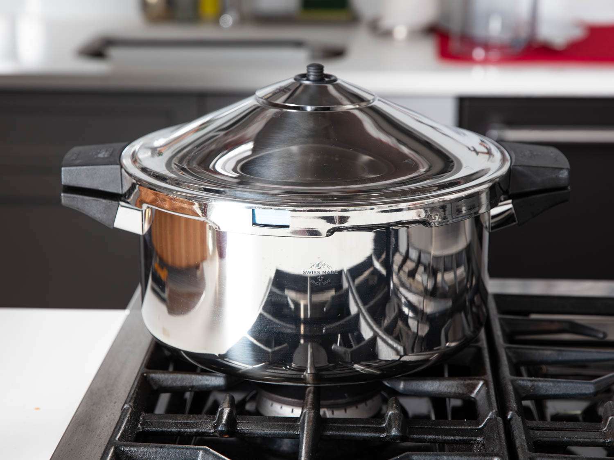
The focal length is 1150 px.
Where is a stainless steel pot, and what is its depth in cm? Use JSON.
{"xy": [312, 230], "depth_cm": 76.3}
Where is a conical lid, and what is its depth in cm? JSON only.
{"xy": [315, 153], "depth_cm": 80.7}
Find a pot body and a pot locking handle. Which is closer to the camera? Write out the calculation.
Pot body: at (314, 298), depth ≈ 78.5 cm
Pot locking handle: at (530, 183), depth ≈ 87.4 cm
Compare the depths: 78.5 < 87.4
Answer: pot body
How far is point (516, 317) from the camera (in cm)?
97.8
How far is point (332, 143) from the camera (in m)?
0.815
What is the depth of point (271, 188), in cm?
77.8
